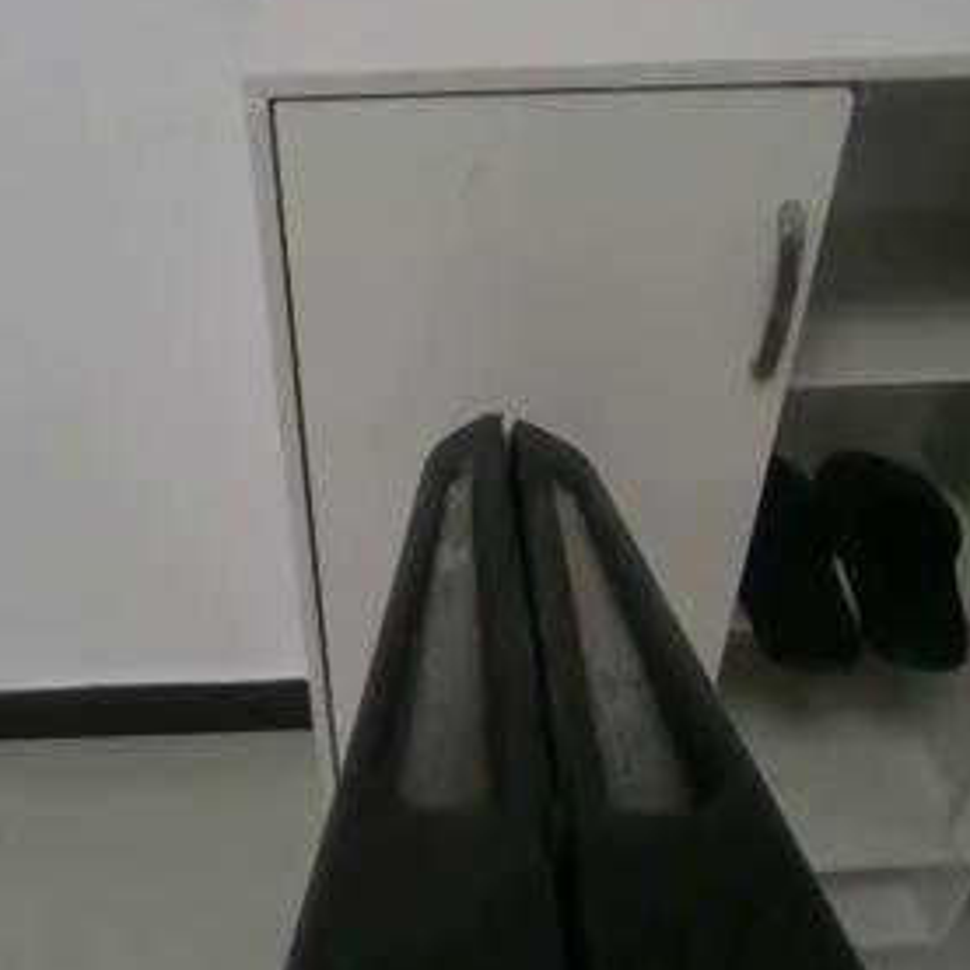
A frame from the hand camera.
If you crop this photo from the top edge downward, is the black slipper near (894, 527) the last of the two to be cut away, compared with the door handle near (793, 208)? Yes
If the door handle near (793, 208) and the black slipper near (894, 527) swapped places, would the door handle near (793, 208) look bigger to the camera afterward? No
